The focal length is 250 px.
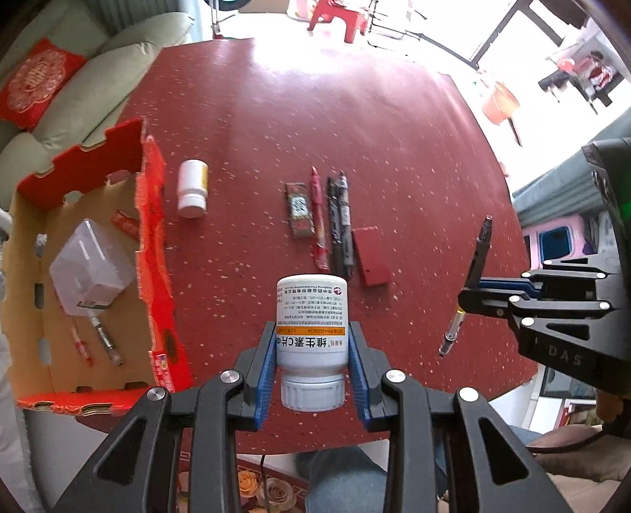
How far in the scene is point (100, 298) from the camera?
18.3 cm

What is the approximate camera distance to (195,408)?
60 millimetres

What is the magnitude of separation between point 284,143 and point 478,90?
2419mm

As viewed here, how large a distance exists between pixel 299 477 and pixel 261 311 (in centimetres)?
39.9

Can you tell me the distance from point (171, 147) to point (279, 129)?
15.8 centimetres

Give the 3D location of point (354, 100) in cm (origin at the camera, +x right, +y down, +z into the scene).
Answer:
(6.7, -27.2, 37.1)

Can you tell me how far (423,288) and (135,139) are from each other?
1.314ft

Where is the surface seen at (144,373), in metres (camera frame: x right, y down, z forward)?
(-0.188, 0.126, 0.204)

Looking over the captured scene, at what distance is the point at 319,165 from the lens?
316 millimetres

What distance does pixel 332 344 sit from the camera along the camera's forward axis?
0.09 metres

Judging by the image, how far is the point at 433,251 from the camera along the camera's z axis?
311 millimetres

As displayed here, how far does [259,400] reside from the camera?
2.74 inches

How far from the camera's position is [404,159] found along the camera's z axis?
0.35 metres

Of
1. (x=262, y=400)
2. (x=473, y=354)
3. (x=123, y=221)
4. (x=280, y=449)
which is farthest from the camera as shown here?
(x=473, y=354)

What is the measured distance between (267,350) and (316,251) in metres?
0.19

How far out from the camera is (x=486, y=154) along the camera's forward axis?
410 millimetres

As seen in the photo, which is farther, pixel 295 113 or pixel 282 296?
pixel 295 113

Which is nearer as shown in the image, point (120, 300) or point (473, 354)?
point (120, 300)

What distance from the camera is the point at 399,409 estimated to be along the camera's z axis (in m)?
0.06

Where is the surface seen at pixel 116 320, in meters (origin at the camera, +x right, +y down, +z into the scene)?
(-0.227, 0.071, 0.212)

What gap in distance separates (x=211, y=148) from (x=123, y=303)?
0.23 metres

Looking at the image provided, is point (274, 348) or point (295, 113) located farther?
point (295, 113)

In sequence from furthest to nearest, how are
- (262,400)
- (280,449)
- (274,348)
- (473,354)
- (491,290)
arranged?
(473,354) > (280,449) > (491,290) > (274,348) > (262,400)
